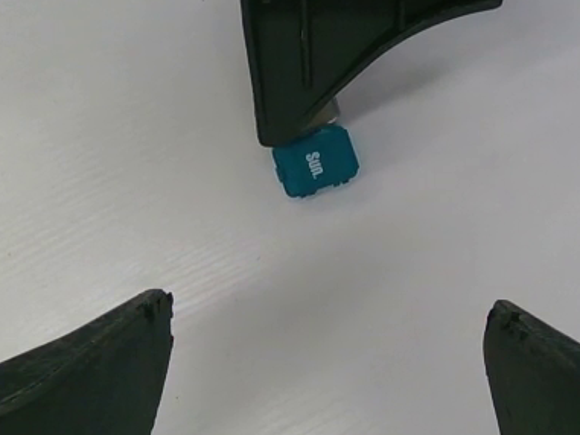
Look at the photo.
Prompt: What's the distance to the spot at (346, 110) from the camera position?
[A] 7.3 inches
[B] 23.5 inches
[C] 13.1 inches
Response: C

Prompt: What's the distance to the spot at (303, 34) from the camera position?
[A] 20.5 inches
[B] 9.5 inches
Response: B

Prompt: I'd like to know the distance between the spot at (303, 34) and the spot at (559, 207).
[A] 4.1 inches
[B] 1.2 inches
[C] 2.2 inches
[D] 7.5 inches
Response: D

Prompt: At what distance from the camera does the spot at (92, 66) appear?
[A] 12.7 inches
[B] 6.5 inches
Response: A

